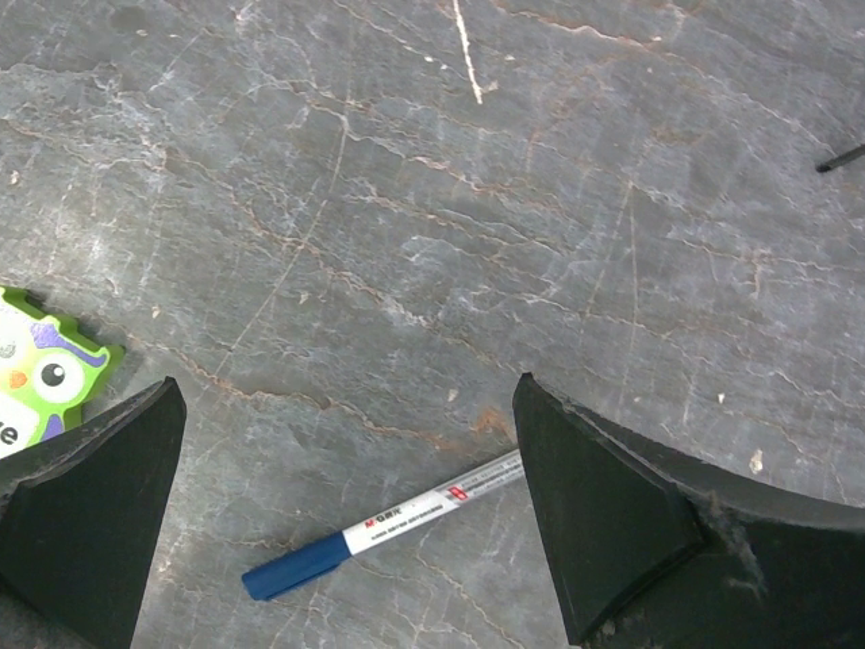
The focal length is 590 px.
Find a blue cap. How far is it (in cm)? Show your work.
Pixel: (304, 564)
Opposite edges: (247, 591), (345, 545)
Apparent span = √((345 - 247)² + (591 - 545)²) = 108 px
Actual span ≈ 4.1 cm
Depth = focal length · actual span / apparent span = 590 · 4.1 / 108 = 22.4 cm
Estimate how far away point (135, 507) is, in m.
0.115
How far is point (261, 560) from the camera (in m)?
0.230
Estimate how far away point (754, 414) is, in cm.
25.8
